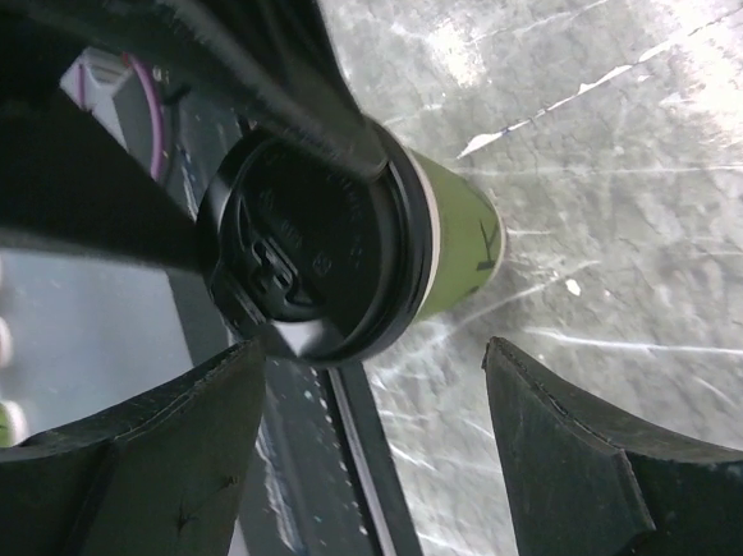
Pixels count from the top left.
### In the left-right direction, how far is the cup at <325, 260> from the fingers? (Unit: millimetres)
Left by 16 mm.

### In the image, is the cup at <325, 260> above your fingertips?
Yes.

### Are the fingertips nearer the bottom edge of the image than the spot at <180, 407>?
No.

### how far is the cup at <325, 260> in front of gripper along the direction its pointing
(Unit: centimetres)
2.5 cm.

